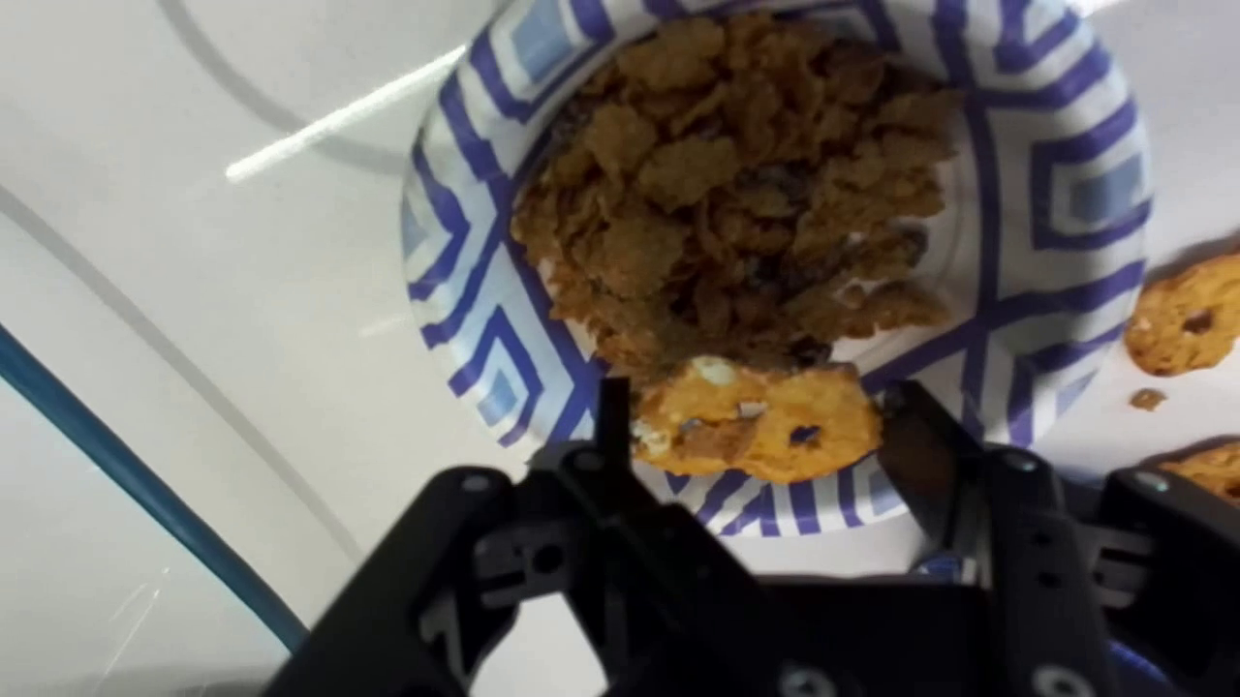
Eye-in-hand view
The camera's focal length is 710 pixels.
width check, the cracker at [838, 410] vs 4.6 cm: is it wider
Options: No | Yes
No
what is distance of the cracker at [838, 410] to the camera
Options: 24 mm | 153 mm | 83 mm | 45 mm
153 mm
